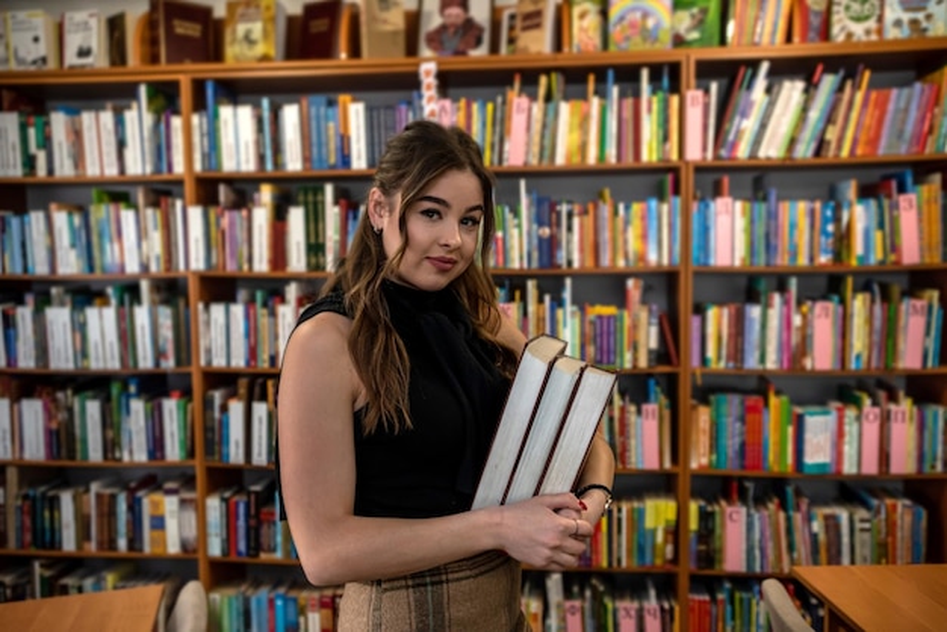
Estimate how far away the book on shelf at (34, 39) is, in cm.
274.8
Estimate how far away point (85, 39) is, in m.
2.750
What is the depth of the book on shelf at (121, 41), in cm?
276.8
